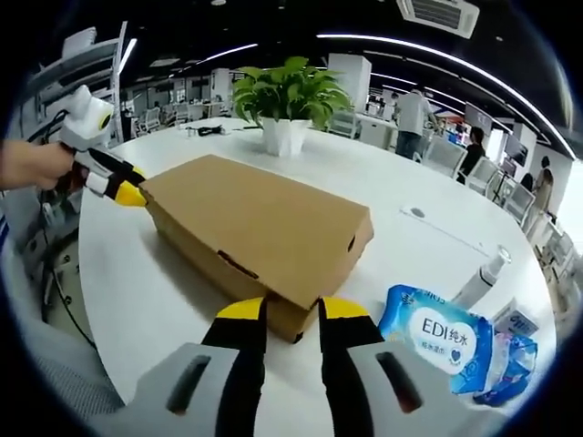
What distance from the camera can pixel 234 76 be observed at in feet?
17.02

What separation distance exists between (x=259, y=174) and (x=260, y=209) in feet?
0.27

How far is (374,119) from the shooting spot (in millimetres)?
2728

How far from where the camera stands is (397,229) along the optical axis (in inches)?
13.37

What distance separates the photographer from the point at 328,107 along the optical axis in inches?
21.79

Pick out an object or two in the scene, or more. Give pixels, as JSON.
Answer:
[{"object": "potted plant", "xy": [287, 105]}]

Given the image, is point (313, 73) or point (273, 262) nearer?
point (273, 262)

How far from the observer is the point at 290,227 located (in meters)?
0.17

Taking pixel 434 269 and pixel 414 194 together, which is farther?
pixel 414 194

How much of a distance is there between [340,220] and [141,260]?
0.29m

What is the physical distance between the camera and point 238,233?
0.512 feet

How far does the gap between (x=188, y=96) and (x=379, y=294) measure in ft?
24.89

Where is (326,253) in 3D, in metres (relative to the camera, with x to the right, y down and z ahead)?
(0.026, 0.030, 0.145)

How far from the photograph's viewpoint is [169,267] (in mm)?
228

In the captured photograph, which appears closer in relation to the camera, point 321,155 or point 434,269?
point 434,269

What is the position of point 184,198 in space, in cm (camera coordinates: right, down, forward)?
(-12.4, -1.9, 19.4)

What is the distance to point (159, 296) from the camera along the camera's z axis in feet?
0.61

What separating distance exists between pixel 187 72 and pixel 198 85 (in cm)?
71.5
